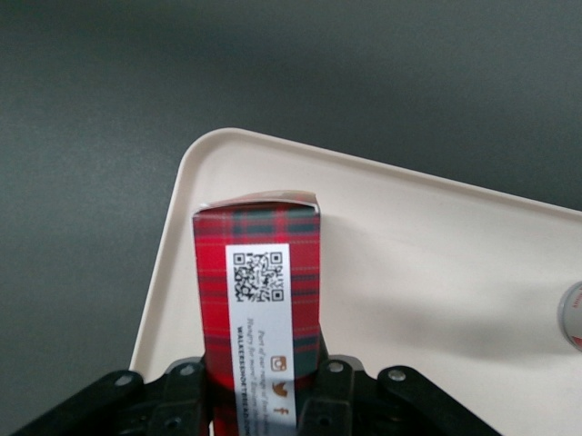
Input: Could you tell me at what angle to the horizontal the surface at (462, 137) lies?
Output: approximately 0°
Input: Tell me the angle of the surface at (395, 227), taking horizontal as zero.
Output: approximately 0°
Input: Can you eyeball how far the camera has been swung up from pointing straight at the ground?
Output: approximately 4°
